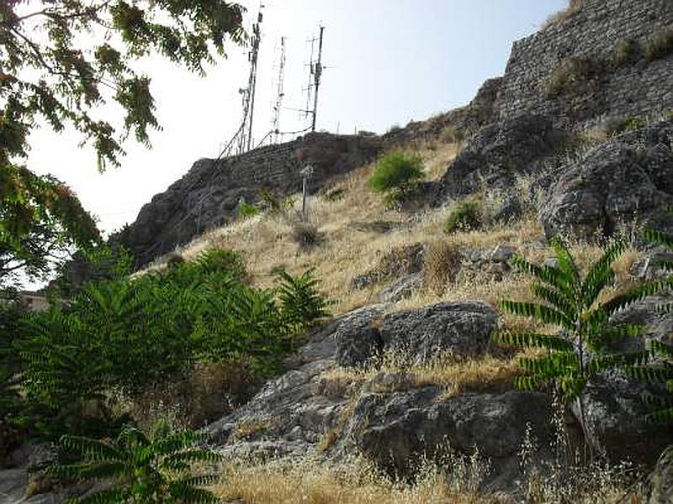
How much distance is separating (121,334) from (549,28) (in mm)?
15332

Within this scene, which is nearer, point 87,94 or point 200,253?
point 87,94

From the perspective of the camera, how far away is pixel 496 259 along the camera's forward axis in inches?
367

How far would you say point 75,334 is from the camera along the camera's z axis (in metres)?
8.08

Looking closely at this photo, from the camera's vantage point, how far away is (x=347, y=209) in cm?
2062

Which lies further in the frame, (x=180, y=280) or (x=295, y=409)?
(x=180, y=280)

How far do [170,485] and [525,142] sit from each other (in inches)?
473

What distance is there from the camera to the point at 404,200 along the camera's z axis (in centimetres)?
1820

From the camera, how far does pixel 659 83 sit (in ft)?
49.8

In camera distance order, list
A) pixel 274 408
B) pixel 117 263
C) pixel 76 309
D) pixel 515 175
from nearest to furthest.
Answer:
pixel 274 408 → pixel 76 309 → pixel 515 175 → pixel 117 263

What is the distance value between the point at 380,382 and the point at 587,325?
2255 millimetres

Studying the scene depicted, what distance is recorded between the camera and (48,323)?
845 centimetres

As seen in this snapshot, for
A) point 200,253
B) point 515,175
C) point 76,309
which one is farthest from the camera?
point 200,253

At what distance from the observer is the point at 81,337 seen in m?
8.06

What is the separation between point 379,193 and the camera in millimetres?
19828

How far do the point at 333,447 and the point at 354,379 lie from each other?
3.35ft

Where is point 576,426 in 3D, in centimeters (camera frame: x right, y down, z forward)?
(185, 135, 517)

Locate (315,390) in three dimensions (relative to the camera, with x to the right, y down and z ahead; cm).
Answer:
(-23, 153, 742)

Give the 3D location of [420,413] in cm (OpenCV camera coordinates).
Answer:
(71, 137, 568)

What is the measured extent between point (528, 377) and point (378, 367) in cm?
266

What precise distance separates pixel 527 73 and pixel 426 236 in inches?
341

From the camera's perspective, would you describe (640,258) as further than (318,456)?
Yes

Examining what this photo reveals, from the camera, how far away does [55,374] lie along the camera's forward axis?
7723 mm
